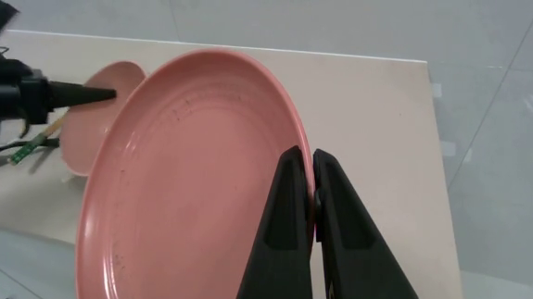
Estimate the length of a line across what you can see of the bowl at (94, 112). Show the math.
Real size ≈ 13.6 cm
Opposite edges: (65, 163), (125, 61)
Apparent size = sqrt((125 - 65)^2 + (163 - 61)^2) = 118 px
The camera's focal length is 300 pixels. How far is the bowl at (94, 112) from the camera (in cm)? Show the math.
Depth = focal length * real size / apparent size = 300 * 13.6 / 118 = 34.6 cm
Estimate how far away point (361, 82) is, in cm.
51.4
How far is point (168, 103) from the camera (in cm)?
17.7
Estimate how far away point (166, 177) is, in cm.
17.6
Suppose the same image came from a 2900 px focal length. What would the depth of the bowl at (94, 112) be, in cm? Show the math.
Depth = focal length * real size / apparent size = 2900 * 13.6 / 118 = 334.2 cm
